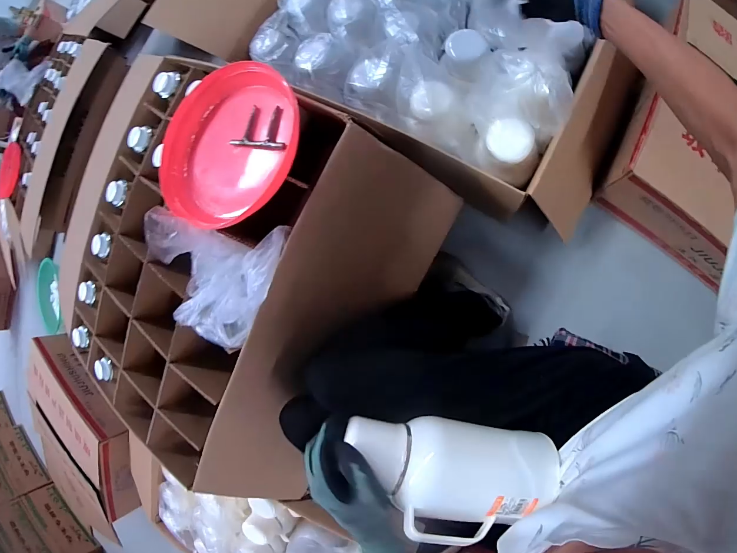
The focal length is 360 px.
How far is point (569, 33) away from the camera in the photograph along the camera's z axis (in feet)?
1.533

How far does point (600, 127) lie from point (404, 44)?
0.401 meters

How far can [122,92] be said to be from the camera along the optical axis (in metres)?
0.603

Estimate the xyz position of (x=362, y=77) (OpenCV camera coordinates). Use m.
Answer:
(-0.018, -0.351, 0.570)

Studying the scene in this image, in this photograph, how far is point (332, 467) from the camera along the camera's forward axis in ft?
1.018

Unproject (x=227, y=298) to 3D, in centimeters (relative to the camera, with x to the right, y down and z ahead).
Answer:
(-19.0, 3.1, 45.9)

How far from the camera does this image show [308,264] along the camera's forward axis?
0.446 m

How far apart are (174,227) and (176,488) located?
814 mm

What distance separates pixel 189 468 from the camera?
1.641ft

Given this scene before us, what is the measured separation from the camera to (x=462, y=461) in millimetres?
330

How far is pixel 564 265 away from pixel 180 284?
744 millimetres

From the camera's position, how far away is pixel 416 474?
0.324 meters

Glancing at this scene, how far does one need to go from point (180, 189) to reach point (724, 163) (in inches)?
24.91

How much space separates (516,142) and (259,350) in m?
0.480

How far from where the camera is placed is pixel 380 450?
0.333 meters

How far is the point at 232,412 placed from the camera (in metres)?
0.477

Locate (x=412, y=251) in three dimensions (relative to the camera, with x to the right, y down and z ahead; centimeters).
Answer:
(6.1, -3.5, 50.5)

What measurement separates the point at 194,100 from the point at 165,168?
0.354 ft
